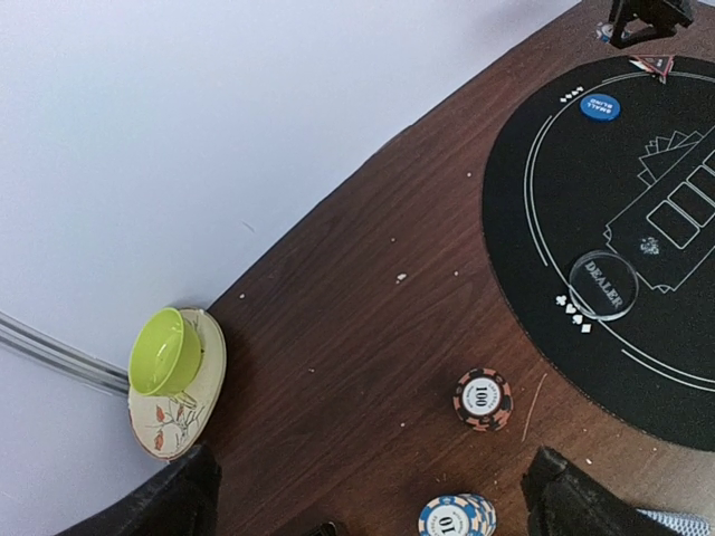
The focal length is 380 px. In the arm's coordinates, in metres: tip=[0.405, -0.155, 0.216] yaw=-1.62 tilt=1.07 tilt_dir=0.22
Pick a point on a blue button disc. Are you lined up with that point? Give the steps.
Blue button disc: pixel (599, 106)
Where the gripper would land if lowered vertically: (487, 483)
Error right in the picture ≈ 0.206 m
Error up in the picture ≈ 0.353 m
Picture right, in the arm's axes = (cos(yaw), sin(yaw)) = (cos(-1.62), sin(-1.62)) = (-0.049, -0.999)
Picture up, in the arm's axes = (-sin(yaw), cos(yaw)) = (0.999, -0.049)
Move = error right × picture right + error up × picture up = 0.206 × (-0.049, -0.999) + 0.353 × (0.999, -0.049) = (0.343, -0.223) m
Target = tip + move = (0.405, -0.155) + (0.343, -0.223) = (0.748, -0.378) m
Length of the move = √(0.343² + (-0.223)²) = 0.409 m
Lined up (within 0.02 m)? 0.409 ≥ 0.02, so no
